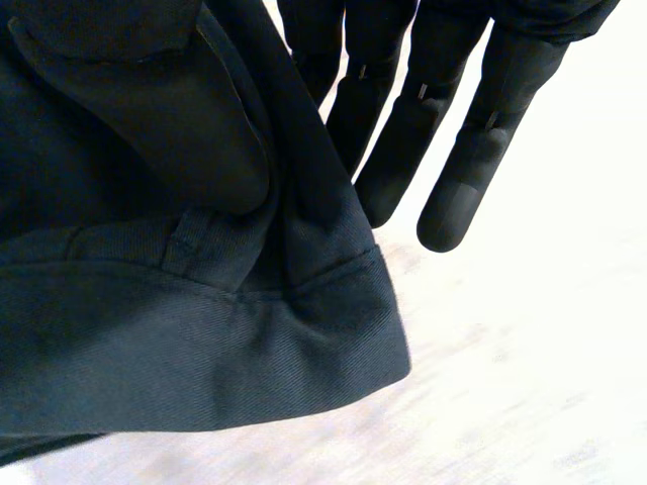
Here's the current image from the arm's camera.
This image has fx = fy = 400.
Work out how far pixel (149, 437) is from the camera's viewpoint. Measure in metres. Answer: 0.490 metres from the camera.
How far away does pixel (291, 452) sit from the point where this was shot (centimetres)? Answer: The depth is 51.0 centimetres.
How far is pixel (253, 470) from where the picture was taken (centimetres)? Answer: Pixel (253, 470) sits about 50.1 centimetres away.
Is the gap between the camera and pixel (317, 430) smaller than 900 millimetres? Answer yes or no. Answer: yes
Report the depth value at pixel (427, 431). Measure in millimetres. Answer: Looks like 535 millimetres.
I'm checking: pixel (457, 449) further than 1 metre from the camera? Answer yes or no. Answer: no
